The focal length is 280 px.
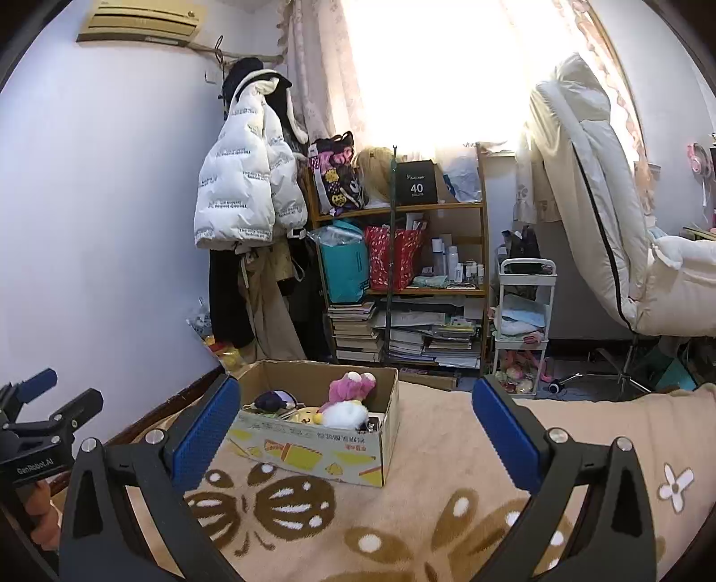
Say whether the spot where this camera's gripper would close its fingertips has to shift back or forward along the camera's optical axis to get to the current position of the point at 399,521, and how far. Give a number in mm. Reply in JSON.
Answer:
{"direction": "forward", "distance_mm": 123}

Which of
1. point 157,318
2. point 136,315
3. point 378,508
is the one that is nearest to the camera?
point 378,508

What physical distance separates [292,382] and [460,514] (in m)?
0.344

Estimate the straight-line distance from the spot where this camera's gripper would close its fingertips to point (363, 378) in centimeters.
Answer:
27.5

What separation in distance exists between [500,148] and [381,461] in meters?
1.141

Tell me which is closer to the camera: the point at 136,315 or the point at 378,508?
the point at 378,508

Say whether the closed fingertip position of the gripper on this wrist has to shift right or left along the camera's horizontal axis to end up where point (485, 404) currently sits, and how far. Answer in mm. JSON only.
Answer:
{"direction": "right", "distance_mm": 49}

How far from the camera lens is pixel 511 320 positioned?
0.837m

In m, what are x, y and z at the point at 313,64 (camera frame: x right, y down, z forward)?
(-0.223, -1.198, 1.034)

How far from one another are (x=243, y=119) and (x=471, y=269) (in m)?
1.079

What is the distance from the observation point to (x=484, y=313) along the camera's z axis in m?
1.006

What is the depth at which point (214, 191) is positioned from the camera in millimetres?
801

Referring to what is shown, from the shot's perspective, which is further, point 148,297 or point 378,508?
point 148,297

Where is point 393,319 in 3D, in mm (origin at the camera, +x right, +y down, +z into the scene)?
(155, 93, 1160)

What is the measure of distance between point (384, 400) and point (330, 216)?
33.08 inches

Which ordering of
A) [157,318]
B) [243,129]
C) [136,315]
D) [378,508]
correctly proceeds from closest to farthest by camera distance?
[378,508] < [243,129] < [136,315] < [157,318]

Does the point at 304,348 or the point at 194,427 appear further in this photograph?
the point at 304,348

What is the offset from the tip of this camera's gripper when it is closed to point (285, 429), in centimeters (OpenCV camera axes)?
(-8.8, 12.6, 17.5)

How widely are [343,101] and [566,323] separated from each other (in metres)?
1.524

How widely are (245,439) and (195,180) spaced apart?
1312mm

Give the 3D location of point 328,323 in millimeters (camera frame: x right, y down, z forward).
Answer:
(-125, 120, 1246)

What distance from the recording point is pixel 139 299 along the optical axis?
37.51 inches

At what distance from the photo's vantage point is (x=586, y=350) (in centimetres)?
102.7

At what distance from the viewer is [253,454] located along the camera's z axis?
0.350 m

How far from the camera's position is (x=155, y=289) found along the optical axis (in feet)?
3.345

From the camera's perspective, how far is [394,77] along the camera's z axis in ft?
3.102

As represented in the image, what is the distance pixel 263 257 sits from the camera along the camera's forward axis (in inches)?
44.67
